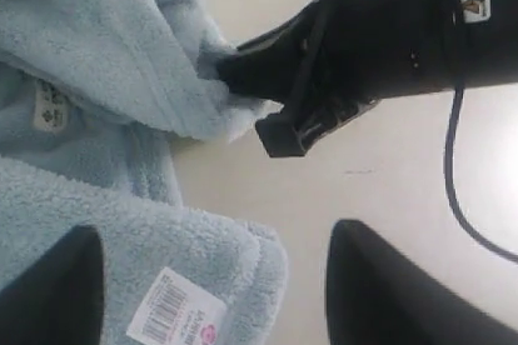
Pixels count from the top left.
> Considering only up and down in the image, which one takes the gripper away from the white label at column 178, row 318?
up
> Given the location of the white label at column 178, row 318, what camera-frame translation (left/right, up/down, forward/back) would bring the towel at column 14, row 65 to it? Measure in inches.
right: 3.1, down: 4.3 and back: 1.2
